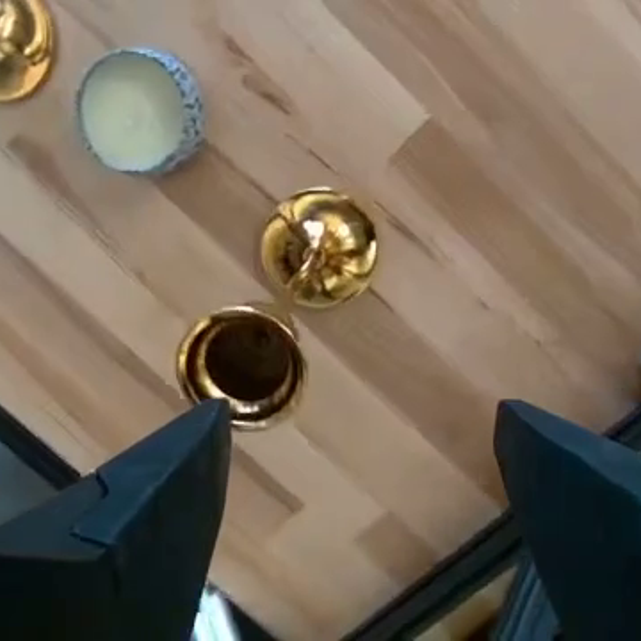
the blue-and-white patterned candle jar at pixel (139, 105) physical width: 6.4 cm
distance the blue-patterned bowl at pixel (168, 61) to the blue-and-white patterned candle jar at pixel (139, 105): 2.6 cm
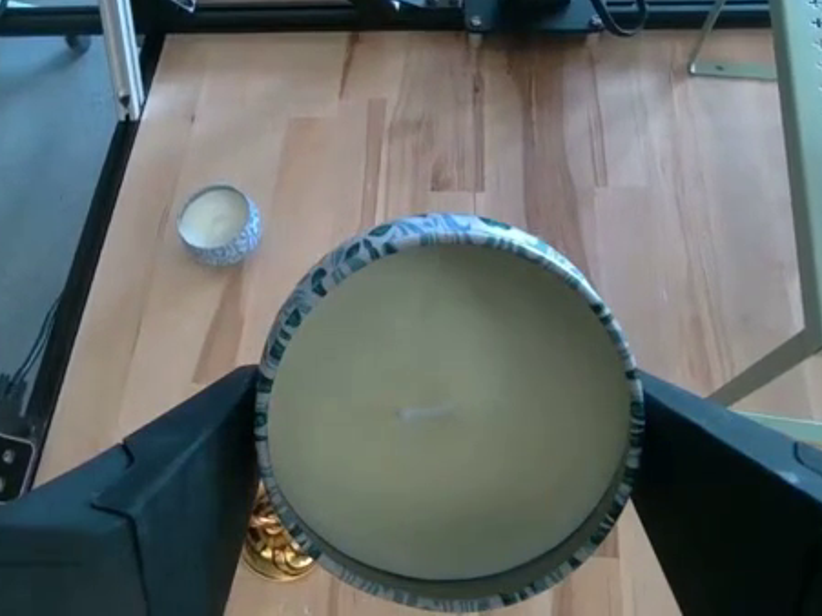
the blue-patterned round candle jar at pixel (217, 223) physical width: 6.8 cm
